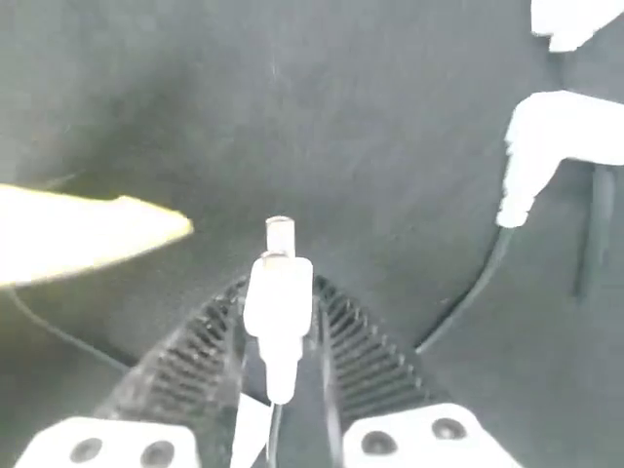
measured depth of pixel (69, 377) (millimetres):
216
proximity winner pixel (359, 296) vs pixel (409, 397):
pixel (409, 397)
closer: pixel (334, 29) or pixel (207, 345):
pixel (207, 345)
